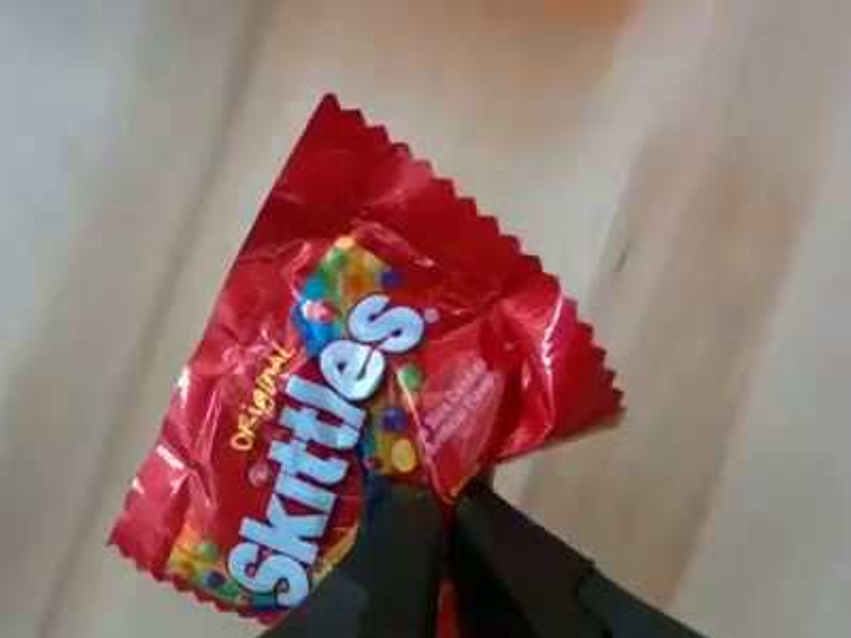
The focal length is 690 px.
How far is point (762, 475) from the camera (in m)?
0.163
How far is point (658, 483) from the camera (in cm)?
16.4
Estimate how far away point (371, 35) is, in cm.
17.1
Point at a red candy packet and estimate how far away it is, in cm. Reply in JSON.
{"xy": [401, 362], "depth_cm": 10.5}
